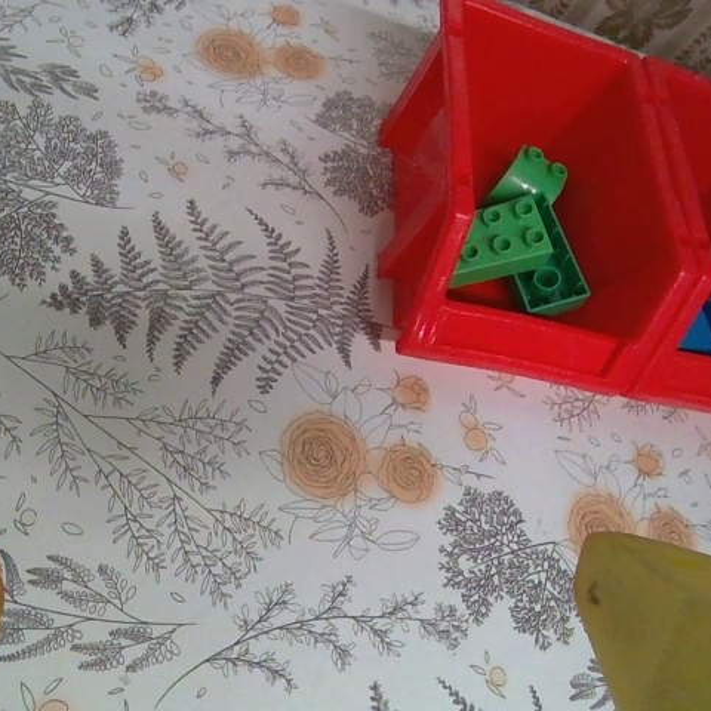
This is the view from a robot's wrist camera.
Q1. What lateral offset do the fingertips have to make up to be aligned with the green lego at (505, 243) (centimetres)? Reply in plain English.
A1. The sideways correction needed to align the end effector with the green lego at (505, 243) is 11.0 centimetres to the right.

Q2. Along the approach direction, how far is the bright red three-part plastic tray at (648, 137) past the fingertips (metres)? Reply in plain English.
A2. The remaining forward travel before the fingers are even with the bright red three-part plastic tray at (648, 137) is 0.233 metres.

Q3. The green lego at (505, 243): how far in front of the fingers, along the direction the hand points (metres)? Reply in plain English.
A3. In the pointing direction, the distance still to close between the jaws and the green lego at (505, 243) is 0.210 metres.

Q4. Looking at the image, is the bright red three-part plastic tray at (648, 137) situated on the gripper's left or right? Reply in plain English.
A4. Relative to my fingers, the bright red three-part plastic tray at (648, 137) is on my right.

